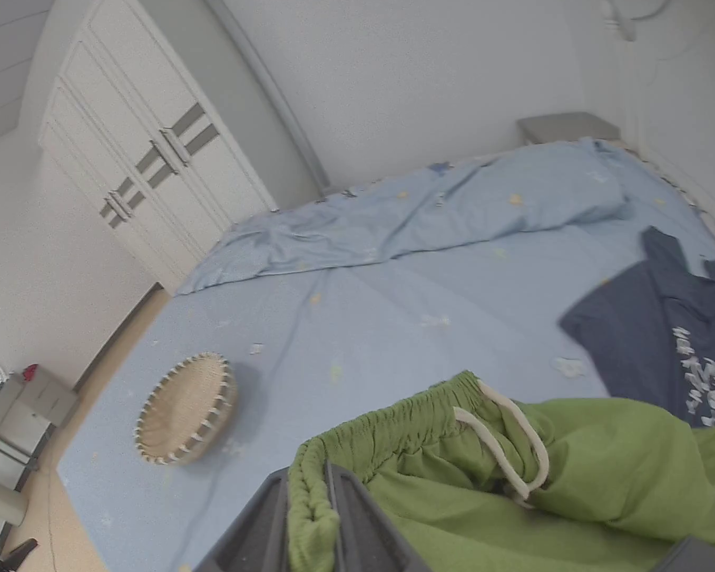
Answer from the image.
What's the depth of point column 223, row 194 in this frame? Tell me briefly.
1.33 metres or so.

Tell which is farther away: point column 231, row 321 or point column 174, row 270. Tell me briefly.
Point column 174, row 270, I'd say.

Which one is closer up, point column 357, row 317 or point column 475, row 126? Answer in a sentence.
It looks like point column 357, row 317 is nearer.

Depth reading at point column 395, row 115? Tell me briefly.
Roughly 1.40 metres from the viewpoint.

